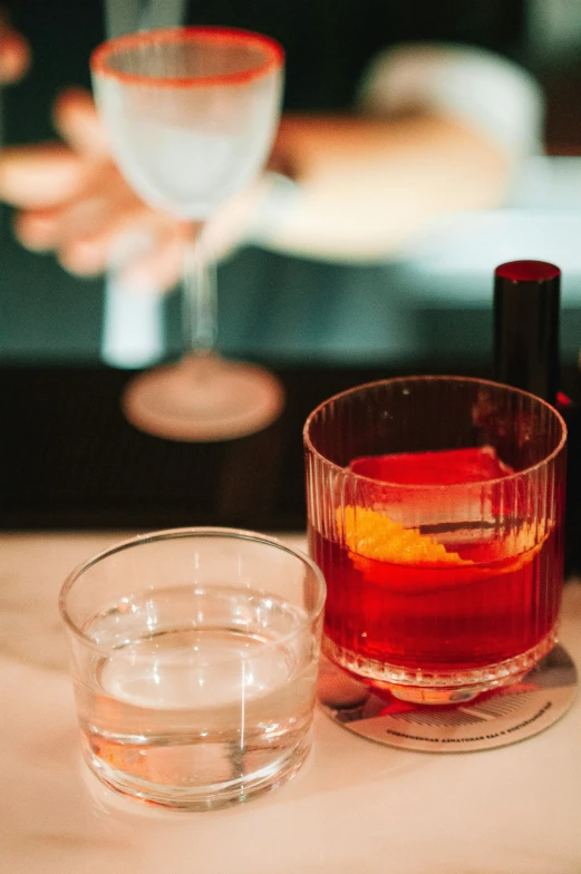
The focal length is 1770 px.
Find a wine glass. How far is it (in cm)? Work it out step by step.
Location: (187, 174)
Edge pixels: (187, 27), (204, 438)
Apparent size = sqrt((204 - 187)^2 + (438 - 27)^2) = 411 px
True size: about 19.0 cm
Depth = focal length * true size / apparent size = 1770 * 19.0 / 411 = 81.8 cm
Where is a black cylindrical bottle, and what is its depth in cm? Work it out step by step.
Location: (528, 327)
Edge pixels: (524, 261), (533, 394)
Apparent size = sqrt((533 - 524)^2 + (394 - 261)^2) = 133 px
True size: about 4.5 cm
Depth = focal length * true size / apparent size = 1770 * 4.5 / 133 = 59.9 cm
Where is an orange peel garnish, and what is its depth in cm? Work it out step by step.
Location: (391, 540)
Edge pixels: (337, 521), (472, 564)
Apparent size = sqrt((472 - 337)^2 + (564 - 521)^2) = 142 px
True size: about 4.4 cm
Depth = focal length * true size / apparent size = 1770 * 4.4 / 142 = 54.8 cm
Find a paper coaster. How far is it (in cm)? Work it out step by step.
Location: (453, 719)
Edge pixels: (328, 715), (571, 703)
Apparent size = sqrt((571 - 328)^2 + (715 - 703)^2) = 243 px
True size: about 7.9 cm
Depth = focal length * true size / apparent size = 1770 * 7.9 / 243 = 57.5 cm
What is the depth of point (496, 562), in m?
0.544
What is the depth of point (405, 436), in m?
0.613
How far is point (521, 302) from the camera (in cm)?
59.5
